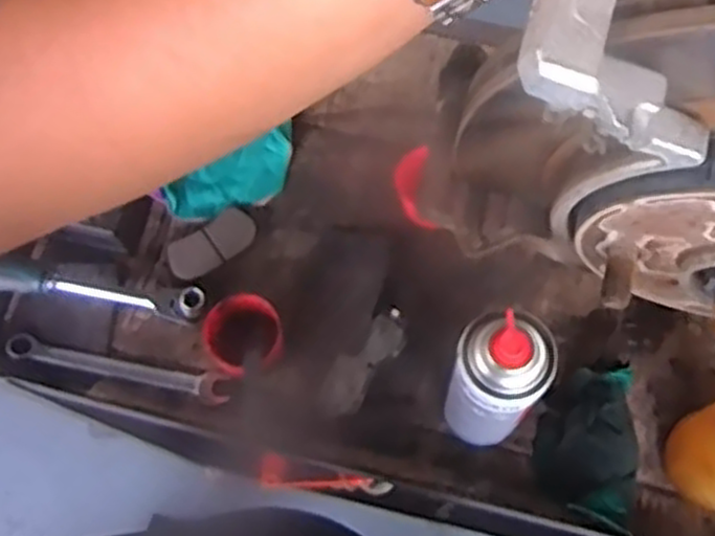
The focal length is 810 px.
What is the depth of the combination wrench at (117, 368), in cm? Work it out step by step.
Edges: (4, 348), (229, 396)
Real span parallel to the image plane ≈ 20.9 cm
Apparent span = √((229 - 4)² + (396 - 348)²) = 230 px
Depth = focal length · real span / apparent span = 810 · 20.9 / 230 = 73.6 cm
